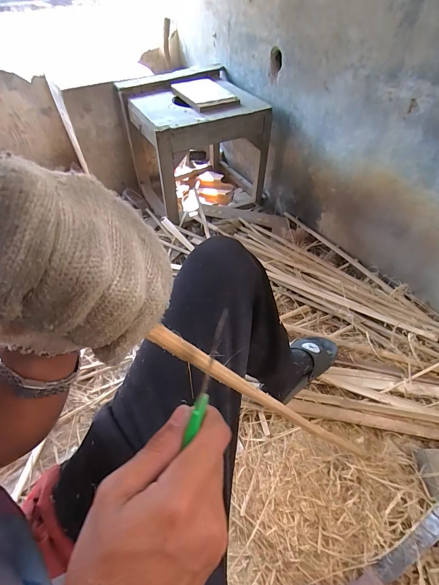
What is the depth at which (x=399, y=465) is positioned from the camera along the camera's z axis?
0.644 m

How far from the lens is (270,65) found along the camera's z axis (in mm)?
1048

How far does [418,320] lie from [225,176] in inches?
40.98

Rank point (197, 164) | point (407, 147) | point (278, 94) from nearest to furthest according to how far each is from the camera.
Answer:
point (407, 147) < point (278, 94) < point (197, 164)

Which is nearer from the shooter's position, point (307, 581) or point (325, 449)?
point (307, 581)

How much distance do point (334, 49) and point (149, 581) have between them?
3.574 ft

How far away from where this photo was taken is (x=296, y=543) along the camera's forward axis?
0.567 m

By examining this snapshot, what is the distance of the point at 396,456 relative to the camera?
660 millimetres

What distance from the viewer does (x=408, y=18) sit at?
25.71 inches

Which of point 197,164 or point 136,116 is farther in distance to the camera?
point 197,164

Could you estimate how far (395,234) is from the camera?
90.0cm

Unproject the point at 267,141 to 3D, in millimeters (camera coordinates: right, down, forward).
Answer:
(169, -532, 1065)

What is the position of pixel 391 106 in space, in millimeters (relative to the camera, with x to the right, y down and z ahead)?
(431, -467, 758)

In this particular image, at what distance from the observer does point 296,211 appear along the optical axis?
4.028 ft

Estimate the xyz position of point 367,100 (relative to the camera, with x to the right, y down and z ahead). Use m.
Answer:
(0.394, -0.512, 0.806)

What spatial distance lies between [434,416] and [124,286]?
0.801 metres

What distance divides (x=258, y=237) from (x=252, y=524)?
2.923 ft

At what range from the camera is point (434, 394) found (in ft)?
2.372

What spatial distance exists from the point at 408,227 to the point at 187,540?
3.103ft

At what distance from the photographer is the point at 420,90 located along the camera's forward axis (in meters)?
0.690

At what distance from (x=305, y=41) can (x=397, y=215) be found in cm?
58.5

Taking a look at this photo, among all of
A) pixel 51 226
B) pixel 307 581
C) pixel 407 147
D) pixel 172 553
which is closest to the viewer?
pixel 51 226

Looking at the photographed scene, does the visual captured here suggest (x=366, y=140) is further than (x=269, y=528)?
Yes
